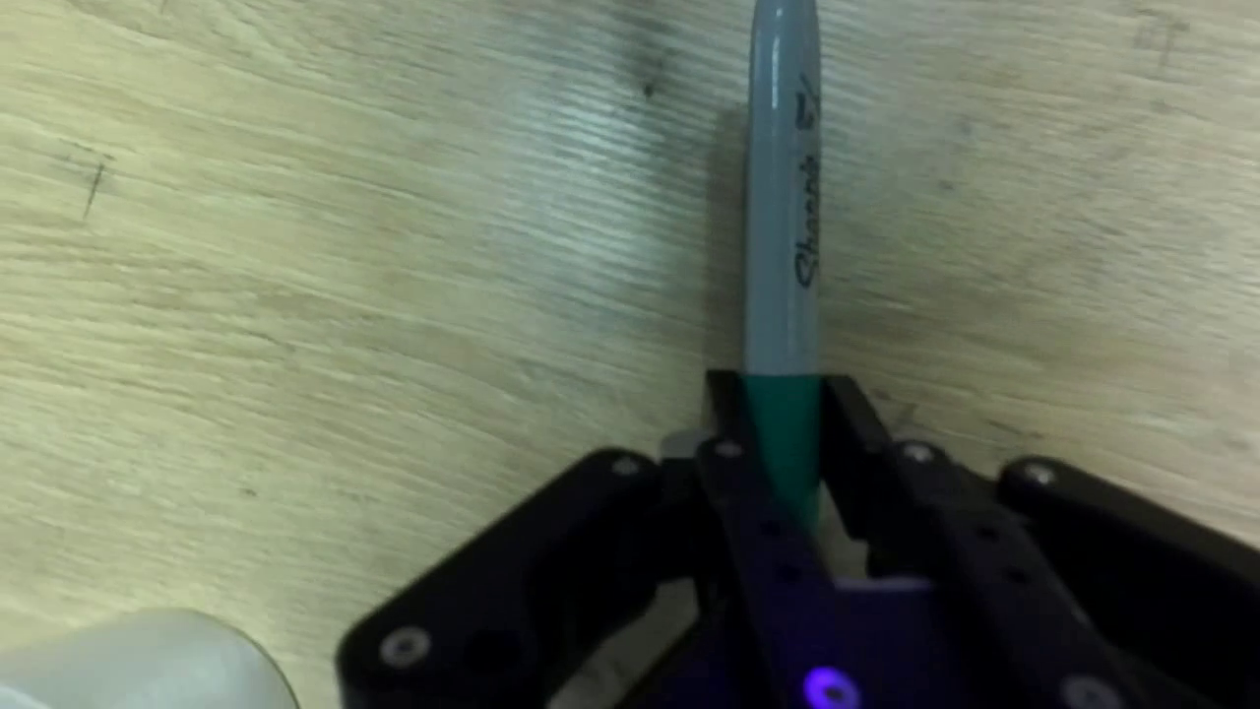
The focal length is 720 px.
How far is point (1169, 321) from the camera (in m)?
0.195
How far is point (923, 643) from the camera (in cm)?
8.6
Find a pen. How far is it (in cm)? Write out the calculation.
Pixel: (785, 109)
Edges: (747, 263), (819, 263)
Span in the image = 819 - 747 = 72 px
Physical span ≈ 1.6 cm
Distance = focal length × physical span / span in the image = 720 × 1.6 / 72 = 16.0 cm
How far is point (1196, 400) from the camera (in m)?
0.195
